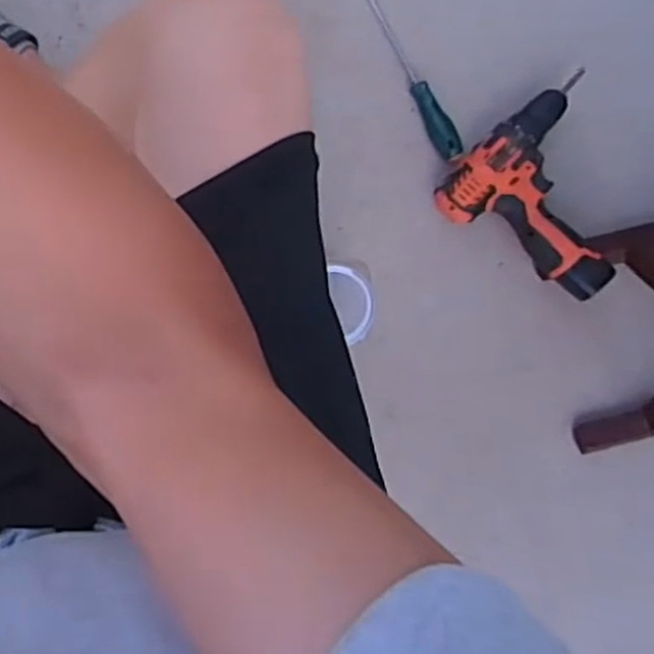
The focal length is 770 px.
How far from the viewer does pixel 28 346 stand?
225 millimetres

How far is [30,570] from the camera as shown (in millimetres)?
347

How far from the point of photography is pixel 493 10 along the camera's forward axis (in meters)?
0.889

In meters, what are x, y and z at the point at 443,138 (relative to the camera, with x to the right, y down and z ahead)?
(0.128, -0.221, 0.895)

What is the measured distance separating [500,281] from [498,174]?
0.143 m

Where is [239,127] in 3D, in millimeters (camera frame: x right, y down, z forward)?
(-48, -108, 402)

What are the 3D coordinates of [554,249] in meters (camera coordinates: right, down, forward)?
(0.240, -0.093, 0.896)

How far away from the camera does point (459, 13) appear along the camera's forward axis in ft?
2.876

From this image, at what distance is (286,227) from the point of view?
1.434 ft

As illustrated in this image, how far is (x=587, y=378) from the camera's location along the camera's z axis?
102.4cm

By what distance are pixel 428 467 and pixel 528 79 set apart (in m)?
0.496

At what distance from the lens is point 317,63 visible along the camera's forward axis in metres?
0.837

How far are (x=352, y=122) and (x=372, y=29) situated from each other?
0.109m

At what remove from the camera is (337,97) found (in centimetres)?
85.3

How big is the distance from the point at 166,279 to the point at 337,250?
0.699 m

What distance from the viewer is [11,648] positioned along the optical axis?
0.282 meters

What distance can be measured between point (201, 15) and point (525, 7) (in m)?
0.617

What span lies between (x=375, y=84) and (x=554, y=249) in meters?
0.266
